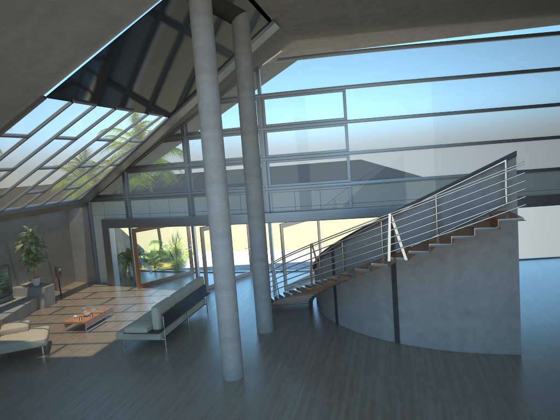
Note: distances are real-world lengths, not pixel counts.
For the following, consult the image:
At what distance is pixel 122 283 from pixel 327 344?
9441mm

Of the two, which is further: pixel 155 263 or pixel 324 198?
pixel 155 263

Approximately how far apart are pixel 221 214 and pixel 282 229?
5971mm

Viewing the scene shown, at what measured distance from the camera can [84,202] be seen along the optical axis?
1632cm

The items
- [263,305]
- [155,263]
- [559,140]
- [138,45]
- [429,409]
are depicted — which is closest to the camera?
[429,409]

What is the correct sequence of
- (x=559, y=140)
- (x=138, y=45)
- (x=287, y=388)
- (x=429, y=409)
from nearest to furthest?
(x=429, y=409), (x=287, y=388), (x=138, y=45), (x=559, y=140)

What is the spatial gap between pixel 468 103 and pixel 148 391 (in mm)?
11033

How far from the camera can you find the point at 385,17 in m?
12.1

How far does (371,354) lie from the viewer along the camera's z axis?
921 centimetres

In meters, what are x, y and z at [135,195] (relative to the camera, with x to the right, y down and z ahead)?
(-4.74, -0.47, 15.90)

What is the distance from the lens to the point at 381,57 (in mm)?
13629

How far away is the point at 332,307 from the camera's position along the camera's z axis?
36.6ft

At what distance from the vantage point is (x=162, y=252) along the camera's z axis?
1643 centimetres

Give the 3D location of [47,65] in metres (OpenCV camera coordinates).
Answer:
(-3.78, -2.35, 7.89)

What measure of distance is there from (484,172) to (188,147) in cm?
927

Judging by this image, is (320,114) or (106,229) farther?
(106,229)

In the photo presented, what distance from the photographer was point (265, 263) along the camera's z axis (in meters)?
10.7

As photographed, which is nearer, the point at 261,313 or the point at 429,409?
the point at 429,409

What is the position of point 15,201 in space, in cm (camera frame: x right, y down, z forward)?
(-689, -22, 1264)

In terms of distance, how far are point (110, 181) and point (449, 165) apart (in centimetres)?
1057

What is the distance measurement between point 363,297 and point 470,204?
2.96 metres

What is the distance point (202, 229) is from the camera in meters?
14.7

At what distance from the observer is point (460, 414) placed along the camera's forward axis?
692cm
